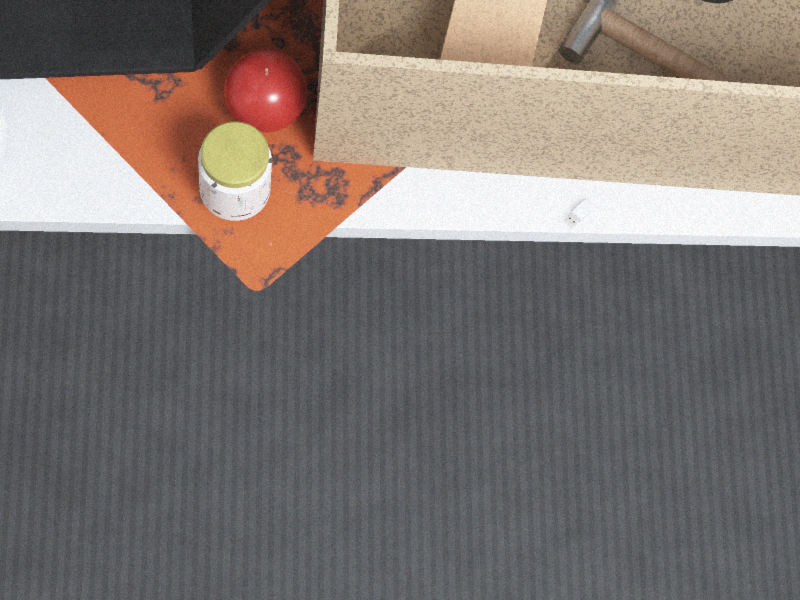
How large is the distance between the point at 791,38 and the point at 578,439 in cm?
70.6

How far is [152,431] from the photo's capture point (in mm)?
2417

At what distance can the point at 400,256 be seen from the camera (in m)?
2.526

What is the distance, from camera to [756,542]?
2.436 metres

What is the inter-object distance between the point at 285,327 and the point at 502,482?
1.160 ft

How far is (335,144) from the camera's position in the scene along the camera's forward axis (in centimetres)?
182.8

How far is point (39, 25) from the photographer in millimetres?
1877

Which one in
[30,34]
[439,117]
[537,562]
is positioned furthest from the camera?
[537,562]

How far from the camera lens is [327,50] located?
166.4 centimetres

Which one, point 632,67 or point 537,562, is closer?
point 632,67

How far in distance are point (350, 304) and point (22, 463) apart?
0.478m

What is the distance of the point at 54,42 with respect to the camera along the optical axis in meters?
1.873

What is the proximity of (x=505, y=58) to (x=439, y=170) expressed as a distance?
5.31 inches

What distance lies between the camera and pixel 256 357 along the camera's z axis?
246.2 centimetres

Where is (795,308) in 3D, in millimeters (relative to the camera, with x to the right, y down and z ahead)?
(542, 12, 2549)

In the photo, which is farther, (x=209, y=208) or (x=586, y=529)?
(x=586, y=529)

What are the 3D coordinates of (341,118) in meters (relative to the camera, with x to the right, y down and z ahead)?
(-0.056, -0.173, 1.770)

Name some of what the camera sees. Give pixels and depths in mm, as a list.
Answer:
- jar [234, 171]: 1753 mm
